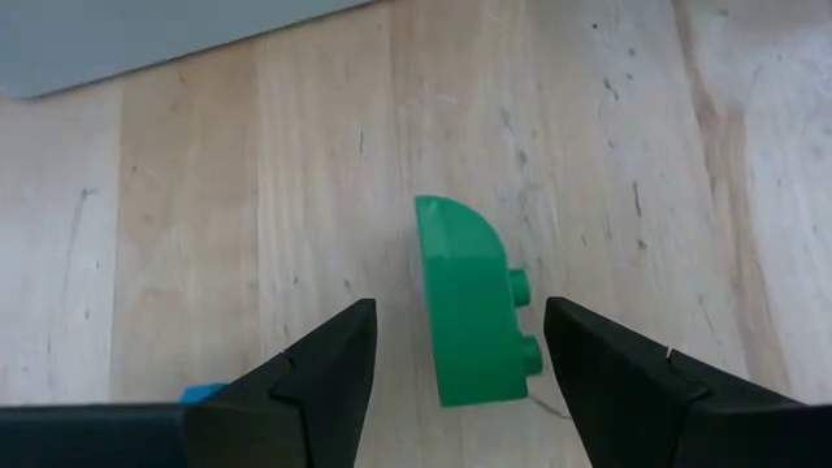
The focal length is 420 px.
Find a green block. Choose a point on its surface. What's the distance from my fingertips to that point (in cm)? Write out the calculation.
Where the fingertips would meet: at (458, 311), depth ≈ 11.0 cm
Green block: at (486, 358), depth ≈ 9.7 cm
Forward = object depth - fingertip depth = 9.7 - 11.0 = -1.3 cm
Right of the fingertips ≈ 0.5 cm
Down from the fingertips ≈ 0.9 cm
Straight-line distance = √(forward² + right² + down²) = √((-1.3)² + 0.5² + 0.9²) = 1.7 cm
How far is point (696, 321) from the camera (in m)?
0.120
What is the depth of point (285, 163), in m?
0.136
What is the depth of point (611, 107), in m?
0.132
